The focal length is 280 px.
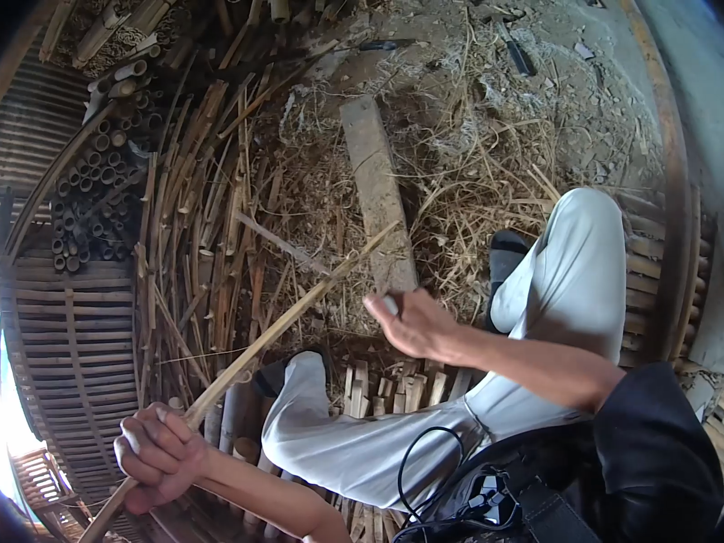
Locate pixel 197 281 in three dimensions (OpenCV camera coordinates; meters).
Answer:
(-0.618, 0.037, 0.921)

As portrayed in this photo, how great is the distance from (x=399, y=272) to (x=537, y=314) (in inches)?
16.35

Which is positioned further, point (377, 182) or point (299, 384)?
point (377, 182)

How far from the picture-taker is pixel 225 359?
1033 mm

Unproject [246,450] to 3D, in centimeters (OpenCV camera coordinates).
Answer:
(-43.9, 66.8, 82.4)

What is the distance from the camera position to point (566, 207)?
0.307 metres

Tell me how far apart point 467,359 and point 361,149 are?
61.3 centimetres

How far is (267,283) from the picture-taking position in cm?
92.9

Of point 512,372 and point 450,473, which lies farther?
point 450,473

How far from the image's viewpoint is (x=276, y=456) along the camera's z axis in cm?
42.4

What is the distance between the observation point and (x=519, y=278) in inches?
20.18

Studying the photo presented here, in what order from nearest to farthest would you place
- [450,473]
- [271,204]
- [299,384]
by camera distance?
[450,473] → [299,384] → [271,204]

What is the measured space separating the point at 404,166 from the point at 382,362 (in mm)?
588

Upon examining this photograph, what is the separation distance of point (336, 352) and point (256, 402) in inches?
13.28

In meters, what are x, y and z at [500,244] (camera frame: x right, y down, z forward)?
(0.359, -0.070, 0.659)

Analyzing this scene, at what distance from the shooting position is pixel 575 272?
0.954ft

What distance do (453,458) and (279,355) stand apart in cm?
75.3

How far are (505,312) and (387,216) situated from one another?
1.229 ft

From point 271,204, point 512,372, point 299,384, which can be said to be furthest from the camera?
point 271,204

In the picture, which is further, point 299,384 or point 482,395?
point 299,384

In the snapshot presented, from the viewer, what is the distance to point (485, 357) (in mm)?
297

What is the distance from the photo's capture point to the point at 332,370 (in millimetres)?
900

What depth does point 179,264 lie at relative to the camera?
0.973m
